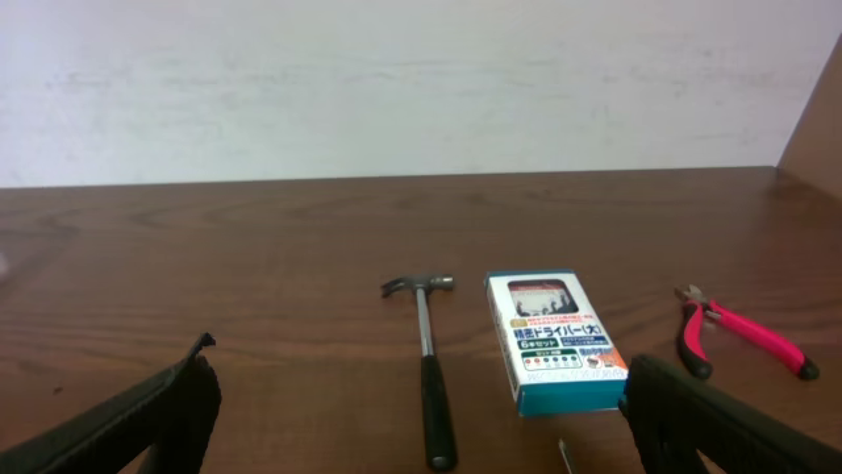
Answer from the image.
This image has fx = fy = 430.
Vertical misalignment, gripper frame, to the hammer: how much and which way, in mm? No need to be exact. down: 146 mm
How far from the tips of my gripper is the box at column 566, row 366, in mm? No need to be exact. about 221 mm
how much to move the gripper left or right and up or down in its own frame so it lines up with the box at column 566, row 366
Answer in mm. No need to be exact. right: 99 mm, down: 127 mm
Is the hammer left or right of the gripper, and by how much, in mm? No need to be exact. right: 13 mm
